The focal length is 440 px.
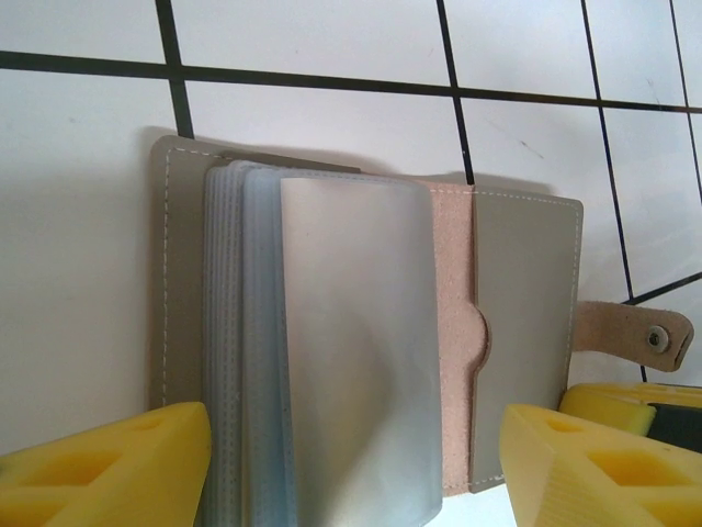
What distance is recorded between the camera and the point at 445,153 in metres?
0.156

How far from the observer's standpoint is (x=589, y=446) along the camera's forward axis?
2.82 inches

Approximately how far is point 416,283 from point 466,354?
43 mm

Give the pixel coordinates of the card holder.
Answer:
(527,329)

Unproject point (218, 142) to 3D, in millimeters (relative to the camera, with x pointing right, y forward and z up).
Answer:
(-34, 114, 33)

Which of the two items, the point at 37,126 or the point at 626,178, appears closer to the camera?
the point at 37,126

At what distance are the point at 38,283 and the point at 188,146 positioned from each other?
0.152ft

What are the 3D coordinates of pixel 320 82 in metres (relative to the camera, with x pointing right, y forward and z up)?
(-0.009, 0.131, 0.056)

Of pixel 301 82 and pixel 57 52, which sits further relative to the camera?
pixel 301 82

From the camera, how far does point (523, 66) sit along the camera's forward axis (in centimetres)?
18.3

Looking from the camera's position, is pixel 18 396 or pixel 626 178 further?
pixel 626 178

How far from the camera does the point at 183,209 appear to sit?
0.107 meters

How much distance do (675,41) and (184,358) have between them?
32.4 cm

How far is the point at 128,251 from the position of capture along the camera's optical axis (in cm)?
10.1

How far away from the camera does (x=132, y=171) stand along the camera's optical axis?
0.337 ft

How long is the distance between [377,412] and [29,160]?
9.7 cm

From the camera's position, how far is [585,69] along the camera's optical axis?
0.207 m

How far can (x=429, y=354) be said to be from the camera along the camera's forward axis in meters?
0.122
